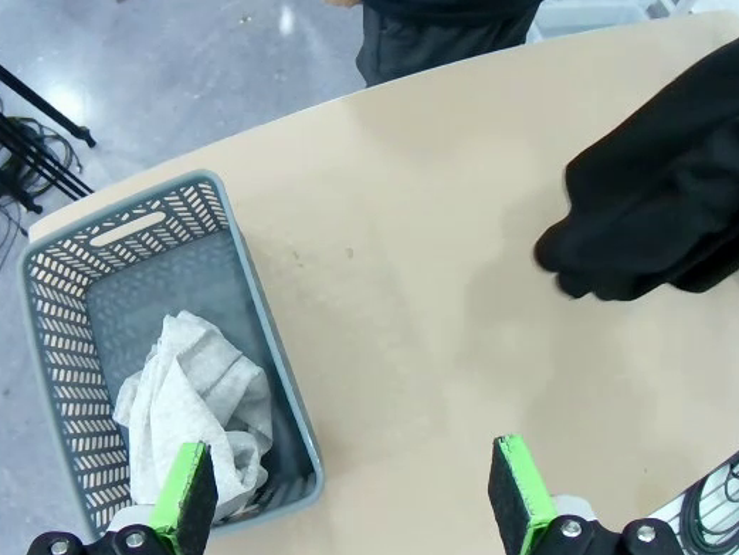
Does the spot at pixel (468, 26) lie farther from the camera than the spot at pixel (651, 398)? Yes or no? Yes
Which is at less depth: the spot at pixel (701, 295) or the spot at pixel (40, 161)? The spot at pixel (701, 295)
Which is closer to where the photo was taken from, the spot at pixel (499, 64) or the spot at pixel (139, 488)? The spot at pixel (139, 488)
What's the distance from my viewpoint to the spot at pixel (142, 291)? Approx. 21.1 in
